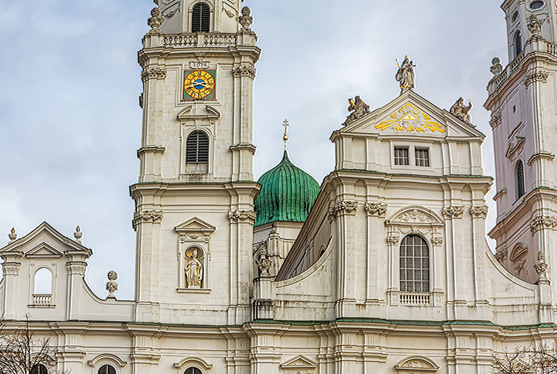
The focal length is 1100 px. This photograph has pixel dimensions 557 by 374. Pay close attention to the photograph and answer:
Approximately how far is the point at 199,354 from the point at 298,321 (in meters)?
5.18

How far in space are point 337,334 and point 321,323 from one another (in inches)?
38.9

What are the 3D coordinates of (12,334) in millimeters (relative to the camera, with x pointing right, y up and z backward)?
(-12772, -7059, -53451)

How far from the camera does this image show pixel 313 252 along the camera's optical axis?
64424 millimetres

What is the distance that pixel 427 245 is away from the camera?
2208 inches

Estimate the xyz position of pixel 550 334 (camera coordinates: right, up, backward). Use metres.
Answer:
(13.44, -7.26, -53.95)

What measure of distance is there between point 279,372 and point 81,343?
9.83 meters

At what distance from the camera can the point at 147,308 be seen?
181 ft

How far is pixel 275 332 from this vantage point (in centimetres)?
5439

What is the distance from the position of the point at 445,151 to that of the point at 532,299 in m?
8.82

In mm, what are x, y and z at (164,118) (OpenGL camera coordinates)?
(-5974, 3609, -58245)

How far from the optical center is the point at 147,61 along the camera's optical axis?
195 feet

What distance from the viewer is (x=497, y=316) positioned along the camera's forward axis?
55471 mm

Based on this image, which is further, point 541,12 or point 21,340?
point 541,12

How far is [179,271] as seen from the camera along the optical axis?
55900 millimetres

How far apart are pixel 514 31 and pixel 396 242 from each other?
1593 centimetres

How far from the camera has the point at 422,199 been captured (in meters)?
56.5

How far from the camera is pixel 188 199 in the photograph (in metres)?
56.6

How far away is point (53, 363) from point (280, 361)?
35.8ft
